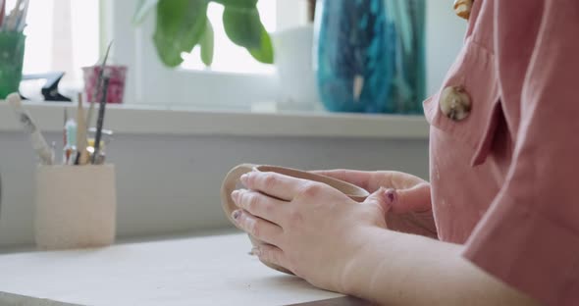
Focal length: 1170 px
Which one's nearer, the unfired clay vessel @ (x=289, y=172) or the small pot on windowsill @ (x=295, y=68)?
The unfired clay vessel.
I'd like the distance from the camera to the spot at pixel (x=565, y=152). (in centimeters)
Around 83.8 cm.
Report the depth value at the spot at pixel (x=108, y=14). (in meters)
Around 1.756 m.
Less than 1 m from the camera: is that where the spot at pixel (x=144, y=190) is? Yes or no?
No.
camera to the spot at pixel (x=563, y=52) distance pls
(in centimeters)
Around 85.5 cm.
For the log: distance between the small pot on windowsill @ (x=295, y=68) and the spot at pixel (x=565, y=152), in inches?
Around 42.6 in.
